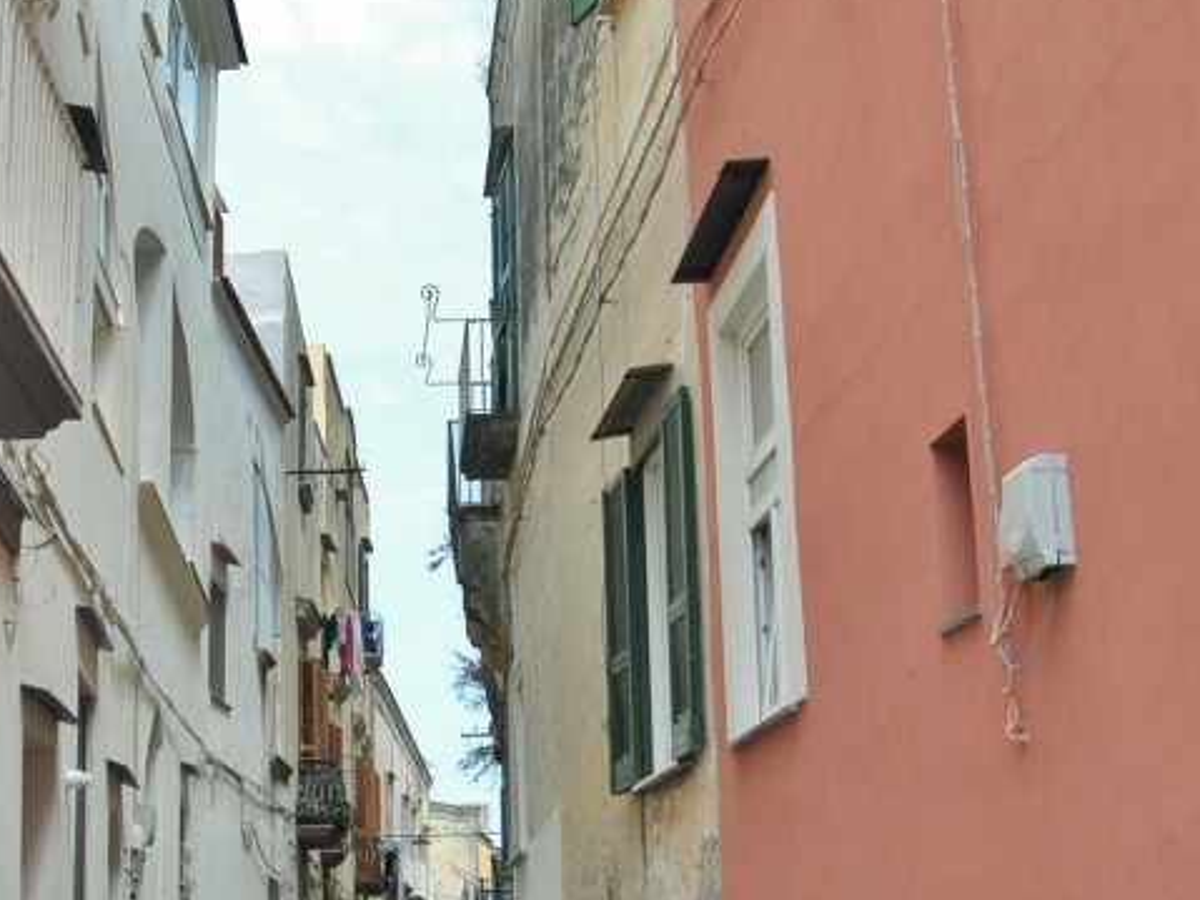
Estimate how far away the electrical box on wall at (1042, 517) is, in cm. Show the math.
Edge pixels: (1032, 456), (1041, 579)
Real size ≈ 31.0 cm
Apparent size = sqrt((1041 - 1032)^2 + (579 - 456)^2) = 123 px
Focal length ≈ 2090 px
Distance = focal length * real size / apparent size = 2090 * 31.0 / 123 = 526.7 cm
